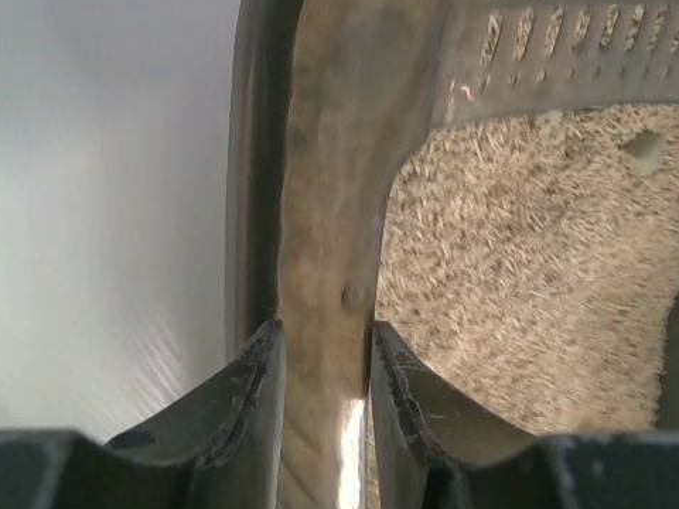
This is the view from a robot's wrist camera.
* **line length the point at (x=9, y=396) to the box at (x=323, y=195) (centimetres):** 13.9
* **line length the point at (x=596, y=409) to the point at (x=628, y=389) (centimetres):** 2.3
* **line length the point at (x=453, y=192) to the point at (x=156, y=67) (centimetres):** 11.8
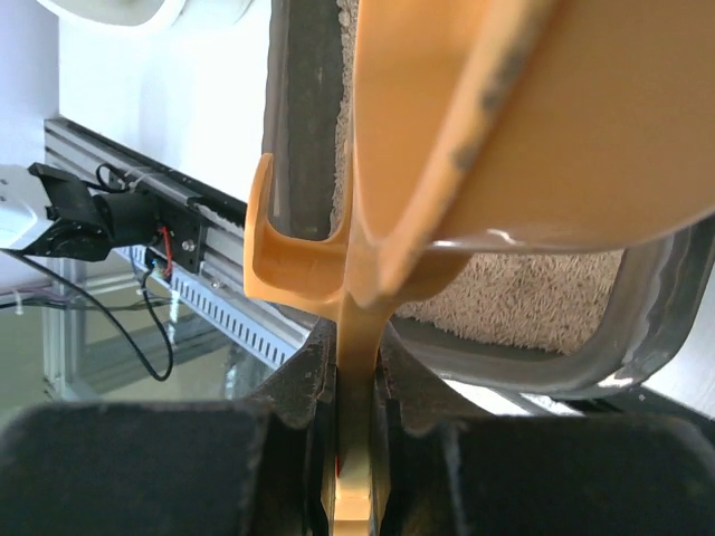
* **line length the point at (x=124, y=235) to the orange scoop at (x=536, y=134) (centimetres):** 50.6
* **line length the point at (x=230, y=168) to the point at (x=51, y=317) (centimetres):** 58.8
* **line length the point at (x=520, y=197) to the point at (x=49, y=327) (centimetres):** 96.0
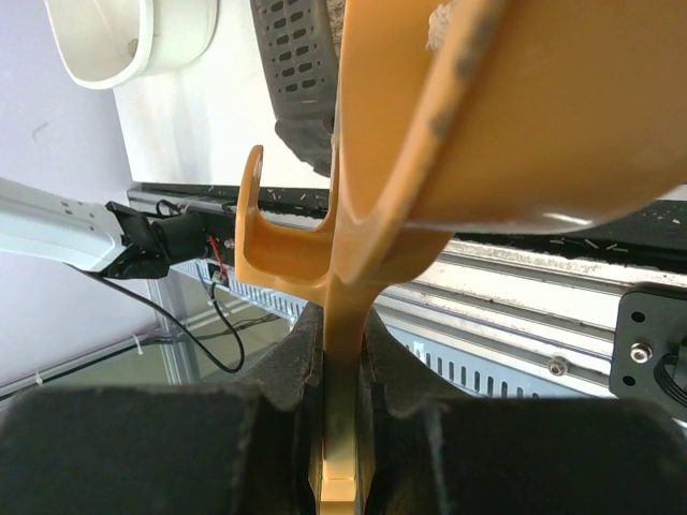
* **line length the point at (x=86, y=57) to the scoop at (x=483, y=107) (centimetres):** 69.2
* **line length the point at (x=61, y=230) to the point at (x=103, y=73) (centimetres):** 27.1
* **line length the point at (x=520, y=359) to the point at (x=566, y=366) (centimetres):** 3.2
